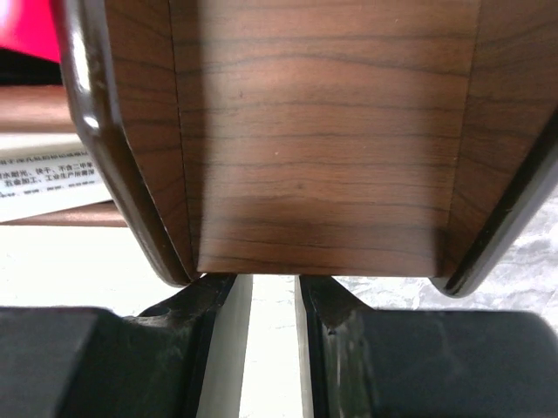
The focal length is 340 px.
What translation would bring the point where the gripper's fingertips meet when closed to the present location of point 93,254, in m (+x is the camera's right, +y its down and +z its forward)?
(-0.105, 0.009, 0.046)

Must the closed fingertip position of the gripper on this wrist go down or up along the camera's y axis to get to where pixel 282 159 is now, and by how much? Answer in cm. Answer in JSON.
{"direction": "up", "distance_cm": 3.0}

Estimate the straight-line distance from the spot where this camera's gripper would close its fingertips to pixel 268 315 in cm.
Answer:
6.8

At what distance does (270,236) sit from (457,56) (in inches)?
2.33

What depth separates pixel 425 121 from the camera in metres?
0.077

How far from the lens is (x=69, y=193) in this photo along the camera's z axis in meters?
0.111

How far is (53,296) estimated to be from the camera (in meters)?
0.206

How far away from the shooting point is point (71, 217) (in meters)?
0.117

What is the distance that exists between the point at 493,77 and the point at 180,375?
80 mm

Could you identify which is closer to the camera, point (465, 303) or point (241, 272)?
point (241, 272)

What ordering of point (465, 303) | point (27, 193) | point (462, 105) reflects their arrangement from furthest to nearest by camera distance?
point (465, 303) → point (27, 193) → point (462, 105)

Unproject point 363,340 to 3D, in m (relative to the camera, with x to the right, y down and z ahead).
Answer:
(0.008, 0.013, 0.033)

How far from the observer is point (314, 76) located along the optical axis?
75 millimetres

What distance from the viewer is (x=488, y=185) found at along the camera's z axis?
0.069 m

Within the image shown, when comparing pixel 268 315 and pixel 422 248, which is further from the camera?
pixel 268 315

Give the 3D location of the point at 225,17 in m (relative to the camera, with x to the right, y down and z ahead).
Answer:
(-0.013, -0.040, 0.073)

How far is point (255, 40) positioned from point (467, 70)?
46 mm

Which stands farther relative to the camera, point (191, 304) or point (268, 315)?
point (268, 315)

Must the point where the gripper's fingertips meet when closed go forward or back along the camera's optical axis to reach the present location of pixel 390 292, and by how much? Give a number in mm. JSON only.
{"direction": "forward", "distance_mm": 42}

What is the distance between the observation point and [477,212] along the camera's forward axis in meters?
0.073

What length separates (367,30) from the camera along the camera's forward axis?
0.072 m

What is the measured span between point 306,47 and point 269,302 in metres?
0.154

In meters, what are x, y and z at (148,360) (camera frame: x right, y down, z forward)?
(-0.020, 0.022, 0.050)

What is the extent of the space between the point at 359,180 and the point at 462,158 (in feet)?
0.077

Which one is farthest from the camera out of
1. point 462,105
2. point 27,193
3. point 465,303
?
point 465,303

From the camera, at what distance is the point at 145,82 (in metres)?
0.066
